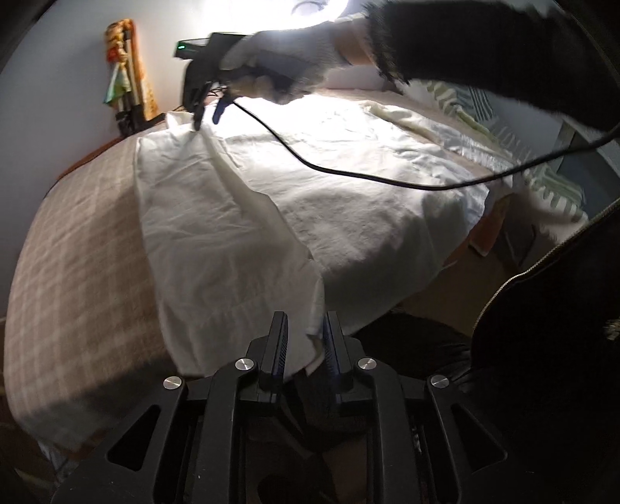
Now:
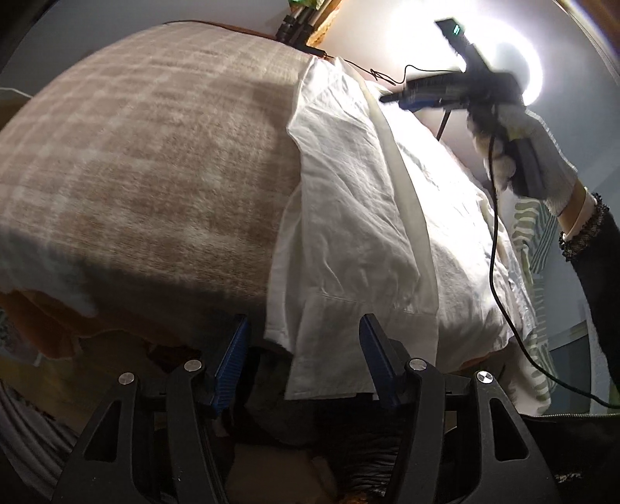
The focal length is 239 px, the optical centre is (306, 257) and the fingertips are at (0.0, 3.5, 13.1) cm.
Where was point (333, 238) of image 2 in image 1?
[179, 282]
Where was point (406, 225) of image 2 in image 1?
[253, 213]
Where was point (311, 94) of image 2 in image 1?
[149, 173]
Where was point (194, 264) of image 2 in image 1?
[127, 355]
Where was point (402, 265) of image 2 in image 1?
[248, 255]
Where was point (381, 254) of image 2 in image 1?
[222, 263]
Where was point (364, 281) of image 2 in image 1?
[221, 292]
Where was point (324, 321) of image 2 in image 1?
[205, 341]
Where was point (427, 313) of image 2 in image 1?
[306, 272]
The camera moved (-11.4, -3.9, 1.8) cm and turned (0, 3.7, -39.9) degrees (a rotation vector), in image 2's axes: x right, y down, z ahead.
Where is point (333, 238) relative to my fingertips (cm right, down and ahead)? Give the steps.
In image 1: (179, 282)
Lens distortion: too large to triangulate
Depth ≈ 15.0 cm
Right of the camera = (x - centre x) × depth / focal length = (333 - 306) × 15.0 / 239 = 1.7 cm
Down from the camera = (y - centre y) × depth / focal length = (238 - 257) × 15.0 / 239 = -1.2 cm
Offset = (right, down, depth) - fingertips = (1.7, -1.2, 15.0) - (0.0, 3.5, 13.1) = (1.7, -4.7, 1.9) cm
Between the fingers? no
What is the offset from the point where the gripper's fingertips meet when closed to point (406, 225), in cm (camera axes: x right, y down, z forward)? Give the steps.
In image 1: (253, 213)
Lens distortion: small
Without the rotation = (253, 213) rotated by (0, -3.7, 39.9) degrees = (279, 183)
Shift in x = 279 - 406 = -127 px
Pixels from centre = 279 - 306 = -27 px
Depth = (focal length × move right - pixels from centre × move ahead) / shift = (239 × (-11.4) - (-27) × 1.8) / (-127) = (-2724.6 - (-48.6)) / (-127) = -2676 / (-127) = 21.1 cm
Right of the camera ≈ 9.5 cm
Down from the camera ≈ -3.0 cm
Offset = (right, down, depth) - fingertips = (9.5, -3.0, 21.1) - (0.0, 3.5, 13.1) = (9.5, -6.5, 8.0) cm
Between the fingers? no
